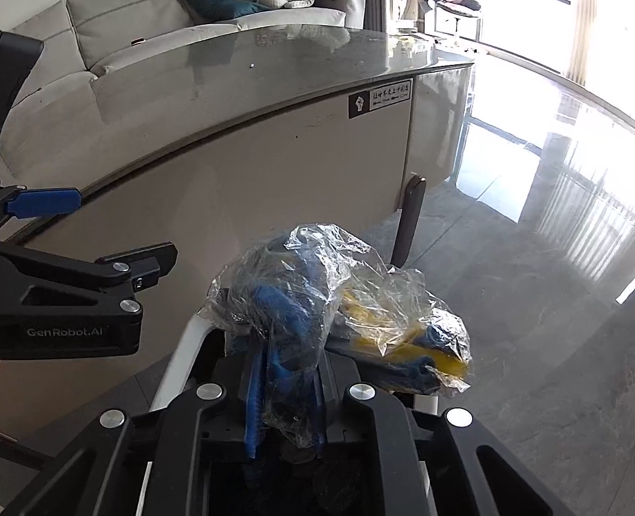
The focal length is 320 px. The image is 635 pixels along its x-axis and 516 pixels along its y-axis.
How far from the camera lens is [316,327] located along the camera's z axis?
10.0 centimetres

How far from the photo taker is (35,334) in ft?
0.221

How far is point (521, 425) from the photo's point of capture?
16.14 inches

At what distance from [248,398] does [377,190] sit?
400 mm

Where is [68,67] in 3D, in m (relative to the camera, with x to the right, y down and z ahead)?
(-1.359, -1.084, 1.107)

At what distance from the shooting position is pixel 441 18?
2.600m

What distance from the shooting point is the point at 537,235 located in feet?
2.399

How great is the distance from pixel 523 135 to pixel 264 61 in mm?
1415

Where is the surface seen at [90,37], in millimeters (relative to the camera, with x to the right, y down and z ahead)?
(-1259, -1285, 1125)

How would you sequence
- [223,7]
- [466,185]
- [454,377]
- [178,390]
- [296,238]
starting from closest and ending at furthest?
[454,377] < [296,238] < [178,390] < [466,185] < [223,7]

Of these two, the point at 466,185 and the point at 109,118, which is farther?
the point at 466,185

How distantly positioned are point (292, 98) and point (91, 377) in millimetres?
369

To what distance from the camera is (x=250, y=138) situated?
9.95 inches

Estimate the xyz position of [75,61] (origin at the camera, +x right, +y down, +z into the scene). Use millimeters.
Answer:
(-1329, -1125, 1127)

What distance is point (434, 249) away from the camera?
0.697m

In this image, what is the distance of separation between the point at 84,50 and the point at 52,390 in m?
1.904

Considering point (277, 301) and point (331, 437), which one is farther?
point (277, 301)

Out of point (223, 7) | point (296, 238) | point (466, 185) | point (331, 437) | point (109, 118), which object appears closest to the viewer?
point (331, 437)

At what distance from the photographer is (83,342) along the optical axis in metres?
0.082

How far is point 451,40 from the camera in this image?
8.549 feet

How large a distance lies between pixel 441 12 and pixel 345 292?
383.7 cm

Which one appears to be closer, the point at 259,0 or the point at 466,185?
the point at 466,185

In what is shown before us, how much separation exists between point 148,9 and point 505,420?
93.22 inches
